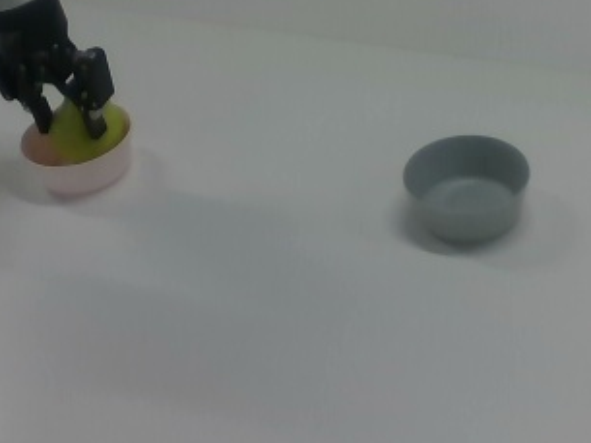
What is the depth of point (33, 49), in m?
1.136
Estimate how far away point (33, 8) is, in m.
1.118
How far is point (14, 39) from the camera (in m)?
1.128
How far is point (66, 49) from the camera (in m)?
1.162
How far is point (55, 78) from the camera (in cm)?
116.8
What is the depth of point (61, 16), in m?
1.151
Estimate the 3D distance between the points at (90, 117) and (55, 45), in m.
0.091
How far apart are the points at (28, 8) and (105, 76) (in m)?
0.106
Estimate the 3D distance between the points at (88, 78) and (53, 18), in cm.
6.8
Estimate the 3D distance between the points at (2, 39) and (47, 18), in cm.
4.7
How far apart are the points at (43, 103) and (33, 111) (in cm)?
1.7
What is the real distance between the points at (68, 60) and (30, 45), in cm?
4.3
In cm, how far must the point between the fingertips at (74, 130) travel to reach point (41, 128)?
3.6
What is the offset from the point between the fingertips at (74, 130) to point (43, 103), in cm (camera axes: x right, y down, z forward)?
-3.3, -2.9, 0.3
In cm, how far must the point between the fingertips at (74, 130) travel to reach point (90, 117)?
4.6
